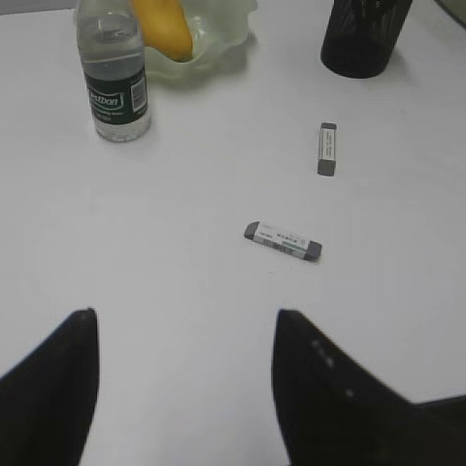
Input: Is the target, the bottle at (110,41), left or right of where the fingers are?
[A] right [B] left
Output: B
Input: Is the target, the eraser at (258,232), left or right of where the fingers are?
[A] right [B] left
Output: A
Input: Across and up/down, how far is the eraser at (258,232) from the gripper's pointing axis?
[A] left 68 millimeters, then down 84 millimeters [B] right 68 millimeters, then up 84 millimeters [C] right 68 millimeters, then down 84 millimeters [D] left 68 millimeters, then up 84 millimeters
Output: C
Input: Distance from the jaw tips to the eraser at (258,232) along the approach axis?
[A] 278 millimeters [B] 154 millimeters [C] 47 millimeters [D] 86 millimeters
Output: A
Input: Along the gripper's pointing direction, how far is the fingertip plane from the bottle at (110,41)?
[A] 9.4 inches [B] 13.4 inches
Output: B
